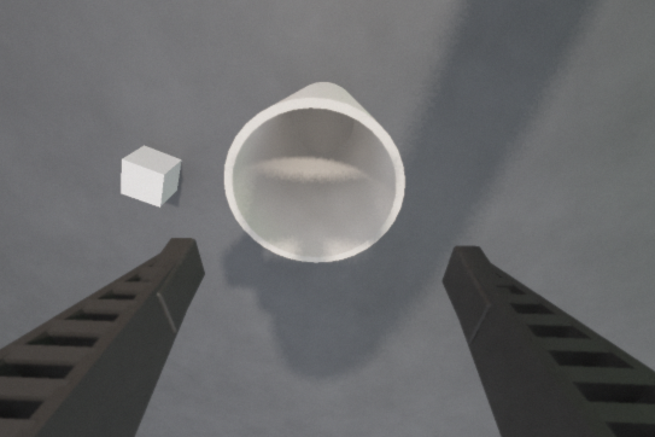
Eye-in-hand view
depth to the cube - 8.0 inches
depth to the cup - 7.3 inches
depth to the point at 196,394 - 17.2 inches
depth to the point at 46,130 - 8.6 inches
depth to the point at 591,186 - 8.6 inches
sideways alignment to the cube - left: 4.8 inches
